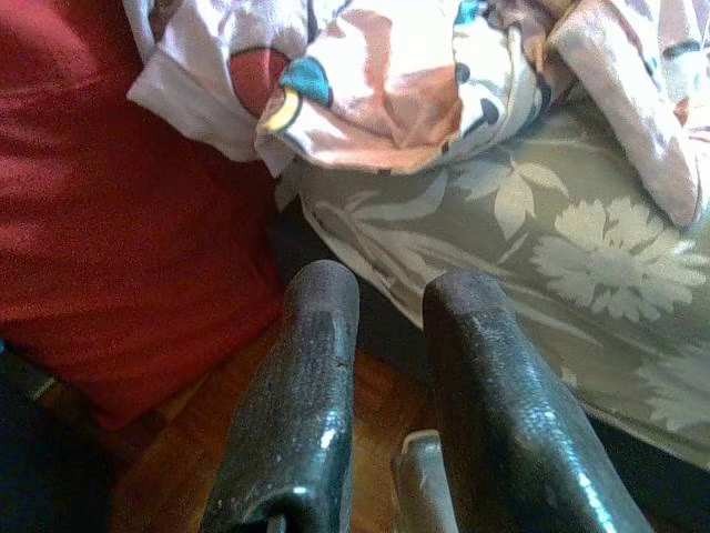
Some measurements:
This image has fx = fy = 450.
Operator: Can you tell how far point (229, 30) is from the camera?
Robot: 14.6 inches
Operator: What depth does the camera see point (622, 103) at?
Robot: 11.7 inches
Operator: From the camera's point of view, is point (536, 39) more than 29 inches away? Return a boolean.
Robot: False
Operator: Does the camera see point (498, 118) from a shorter distance than point (256, 43)? Return a boolean.
Robot: True
